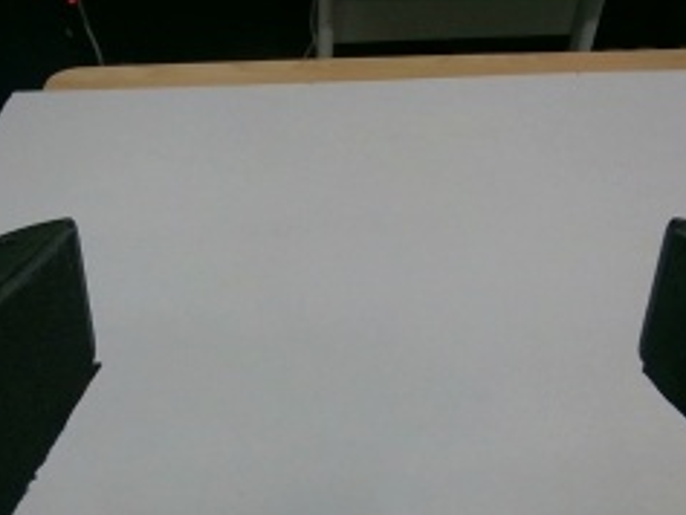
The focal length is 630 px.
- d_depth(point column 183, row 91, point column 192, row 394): 22.1 cm
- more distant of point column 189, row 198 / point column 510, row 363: Point column 189, row 198
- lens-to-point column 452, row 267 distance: 29.1 cm
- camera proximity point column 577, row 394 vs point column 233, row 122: Point column 577, row 394
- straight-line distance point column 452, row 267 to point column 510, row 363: 6.1 cm
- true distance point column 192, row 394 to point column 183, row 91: 28.4 cm
